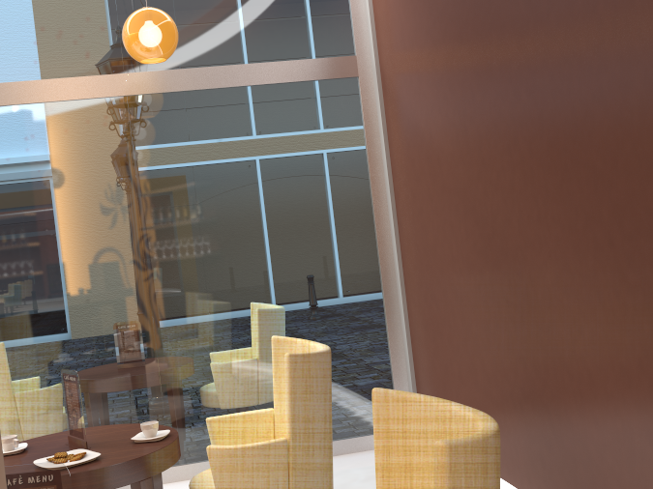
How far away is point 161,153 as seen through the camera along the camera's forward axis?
18.0 feet

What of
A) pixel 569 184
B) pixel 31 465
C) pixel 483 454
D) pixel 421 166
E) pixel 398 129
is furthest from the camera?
pixel 398 129

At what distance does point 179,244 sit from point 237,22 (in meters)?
1.50

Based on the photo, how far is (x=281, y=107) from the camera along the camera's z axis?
18.6 ft

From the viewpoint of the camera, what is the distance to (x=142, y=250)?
544 centimetres

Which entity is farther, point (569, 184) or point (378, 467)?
point (569, 184)

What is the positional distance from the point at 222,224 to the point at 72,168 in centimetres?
101

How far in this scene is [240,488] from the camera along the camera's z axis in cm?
341

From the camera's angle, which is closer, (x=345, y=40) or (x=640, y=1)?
(x=640, y=1)

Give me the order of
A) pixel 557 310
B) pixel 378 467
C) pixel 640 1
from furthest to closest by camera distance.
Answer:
1. pixel 557 310
2. pixel 640 1
3. pixel 378 467

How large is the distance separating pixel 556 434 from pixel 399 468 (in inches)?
63.7

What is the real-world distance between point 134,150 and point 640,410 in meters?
3.55

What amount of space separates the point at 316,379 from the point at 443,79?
6.45ft

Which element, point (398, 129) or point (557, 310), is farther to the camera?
point (398, 129)

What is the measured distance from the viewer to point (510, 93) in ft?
12.7

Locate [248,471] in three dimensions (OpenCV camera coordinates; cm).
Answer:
(-31, 90, 340)

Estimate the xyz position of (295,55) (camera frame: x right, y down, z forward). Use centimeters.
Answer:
(-21, -125, 569)

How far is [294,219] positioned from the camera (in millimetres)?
5674

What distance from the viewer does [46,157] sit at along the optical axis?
17.4ft

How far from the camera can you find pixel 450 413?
2274 mm

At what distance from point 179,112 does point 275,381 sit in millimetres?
2204

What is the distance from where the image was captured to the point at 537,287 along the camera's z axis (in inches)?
150

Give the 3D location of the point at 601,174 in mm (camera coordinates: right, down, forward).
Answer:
(974, -249, 3101)
